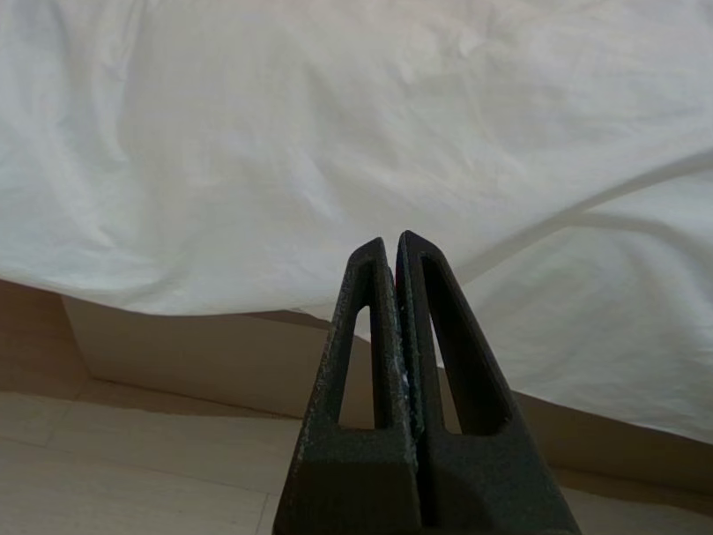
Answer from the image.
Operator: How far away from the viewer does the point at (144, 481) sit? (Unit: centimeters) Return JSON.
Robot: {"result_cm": 81.2}
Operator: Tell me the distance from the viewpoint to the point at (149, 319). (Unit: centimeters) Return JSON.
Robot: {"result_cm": 80.1}
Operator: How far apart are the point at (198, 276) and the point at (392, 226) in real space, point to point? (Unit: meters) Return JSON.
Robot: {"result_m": 0.181}
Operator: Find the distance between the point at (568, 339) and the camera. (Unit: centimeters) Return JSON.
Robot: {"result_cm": 52.1}
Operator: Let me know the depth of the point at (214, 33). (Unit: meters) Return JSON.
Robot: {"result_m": 0.492}
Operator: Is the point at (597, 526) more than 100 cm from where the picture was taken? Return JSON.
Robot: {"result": false}
